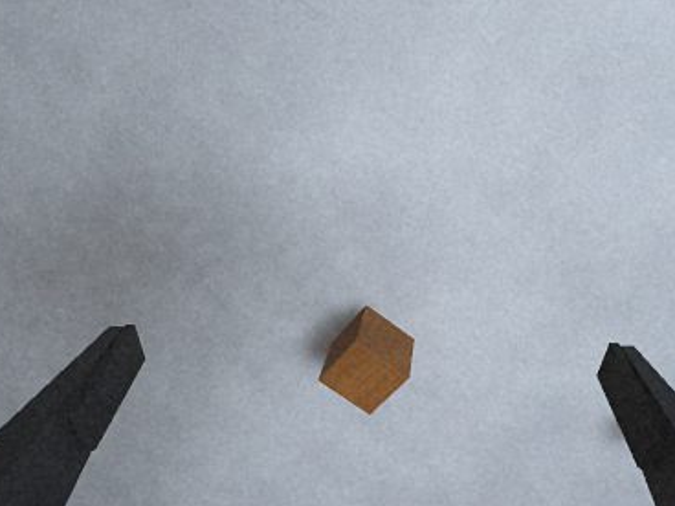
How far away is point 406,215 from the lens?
252mm

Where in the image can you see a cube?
[367, 360]

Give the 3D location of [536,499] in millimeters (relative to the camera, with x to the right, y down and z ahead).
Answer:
(130, 161, 316)

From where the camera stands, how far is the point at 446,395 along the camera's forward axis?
294 millimetres

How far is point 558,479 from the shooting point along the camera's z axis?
30.5cm

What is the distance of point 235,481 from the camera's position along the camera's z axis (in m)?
0.364

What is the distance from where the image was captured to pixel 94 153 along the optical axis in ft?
0.897

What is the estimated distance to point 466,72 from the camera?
21.8 cm

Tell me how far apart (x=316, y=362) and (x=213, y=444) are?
0.355 ft

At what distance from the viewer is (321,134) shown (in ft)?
0.799

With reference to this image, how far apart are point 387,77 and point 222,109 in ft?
0.262

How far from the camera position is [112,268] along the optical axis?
0.995ft

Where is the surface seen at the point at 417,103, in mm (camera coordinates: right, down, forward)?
(36, -67, 228)
